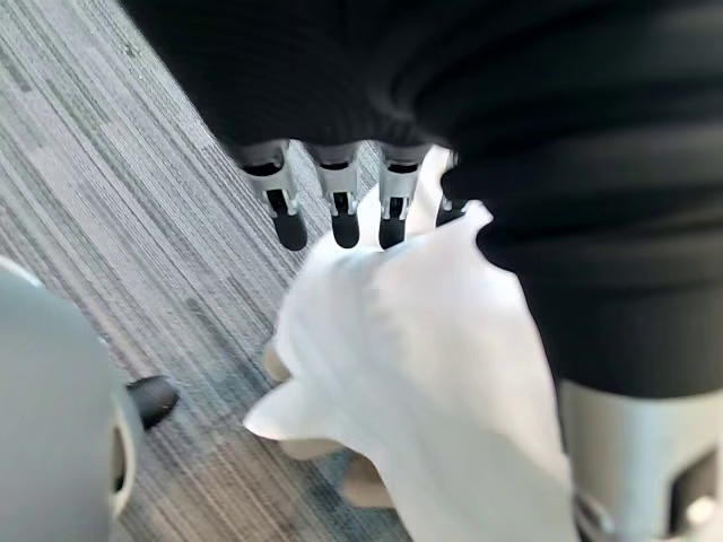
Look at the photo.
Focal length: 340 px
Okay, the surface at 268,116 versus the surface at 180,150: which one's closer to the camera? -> the surface at 268,116
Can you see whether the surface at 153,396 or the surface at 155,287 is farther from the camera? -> the surface at 155,287
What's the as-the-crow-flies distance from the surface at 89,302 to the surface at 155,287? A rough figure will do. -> about 8 cm
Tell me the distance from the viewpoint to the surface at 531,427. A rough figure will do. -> about 13 cm
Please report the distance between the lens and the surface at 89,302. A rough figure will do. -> about 47 cm
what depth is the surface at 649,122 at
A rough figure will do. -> about 5 cm
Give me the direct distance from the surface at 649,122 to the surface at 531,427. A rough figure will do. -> about 12 cm
